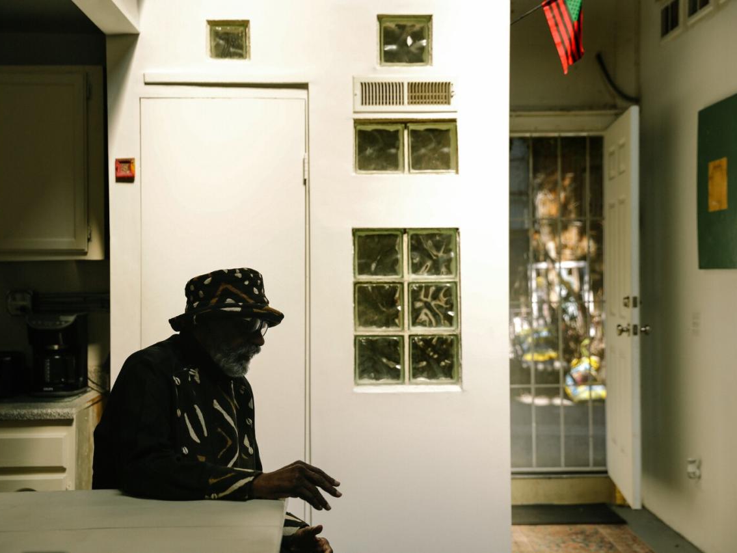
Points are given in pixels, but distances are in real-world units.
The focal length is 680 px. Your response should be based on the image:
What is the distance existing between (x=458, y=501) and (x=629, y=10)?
315 centimetres

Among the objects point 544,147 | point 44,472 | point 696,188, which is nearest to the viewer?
point 44,472

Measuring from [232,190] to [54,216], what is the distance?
0.88m

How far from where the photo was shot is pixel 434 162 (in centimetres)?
296

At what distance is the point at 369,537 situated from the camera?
2895 mm

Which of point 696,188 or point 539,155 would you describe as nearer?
point 696,188

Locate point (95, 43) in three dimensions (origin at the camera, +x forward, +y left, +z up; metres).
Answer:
(3.44, 1.38, 1.18)

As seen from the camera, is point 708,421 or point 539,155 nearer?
point 708,421

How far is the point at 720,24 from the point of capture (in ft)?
10.5

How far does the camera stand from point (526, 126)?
4267 mm

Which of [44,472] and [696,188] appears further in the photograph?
[696,188]

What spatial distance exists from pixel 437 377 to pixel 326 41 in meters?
1.53

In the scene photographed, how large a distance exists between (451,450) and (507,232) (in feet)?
3.19

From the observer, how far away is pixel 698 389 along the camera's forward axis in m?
3.46

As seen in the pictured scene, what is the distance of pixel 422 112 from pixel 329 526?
5.99 ft

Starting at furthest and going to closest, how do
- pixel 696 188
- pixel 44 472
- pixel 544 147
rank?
pixel 544 147 → pixel 696 188 → pixel 44 472

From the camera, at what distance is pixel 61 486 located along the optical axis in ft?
9.41

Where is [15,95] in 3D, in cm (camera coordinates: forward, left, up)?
(310, 161, 83)

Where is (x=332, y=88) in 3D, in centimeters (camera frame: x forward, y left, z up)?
(291, 15, 81)

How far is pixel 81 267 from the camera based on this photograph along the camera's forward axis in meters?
3.46

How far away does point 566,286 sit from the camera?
4.45 m

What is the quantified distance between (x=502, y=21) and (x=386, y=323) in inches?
55.2

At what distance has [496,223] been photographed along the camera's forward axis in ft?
9.60
